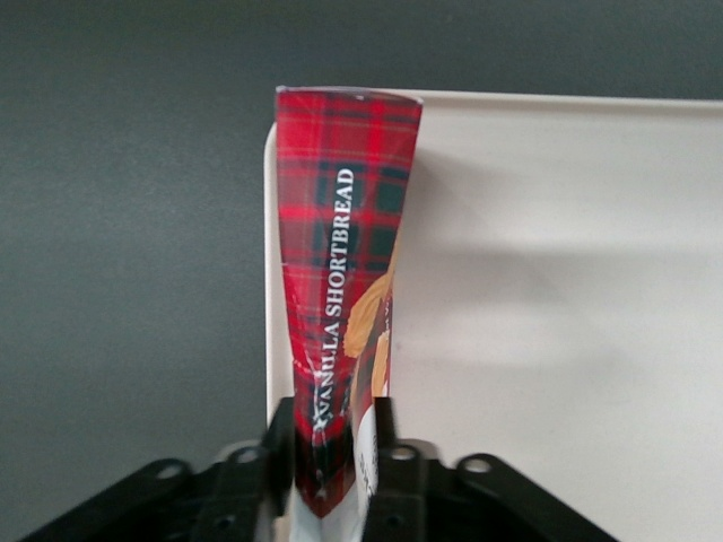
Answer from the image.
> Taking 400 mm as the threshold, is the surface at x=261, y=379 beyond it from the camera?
No.
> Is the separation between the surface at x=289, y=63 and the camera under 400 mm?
Yes.
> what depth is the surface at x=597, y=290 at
232 mm.
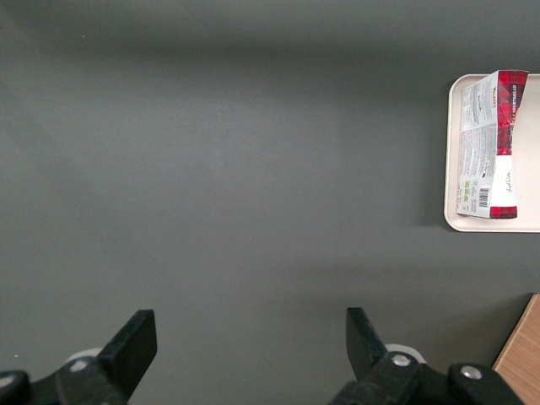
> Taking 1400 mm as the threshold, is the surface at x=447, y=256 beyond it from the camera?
No.
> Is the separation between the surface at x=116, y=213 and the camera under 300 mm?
No.
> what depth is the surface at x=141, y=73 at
570 mm.
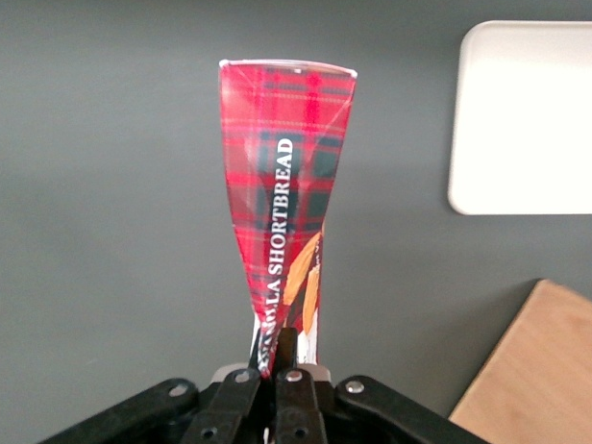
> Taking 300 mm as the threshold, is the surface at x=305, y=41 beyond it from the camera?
Yes.
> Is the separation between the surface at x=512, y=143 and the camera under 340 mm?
No.
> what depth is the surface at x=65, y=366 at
613 mm.
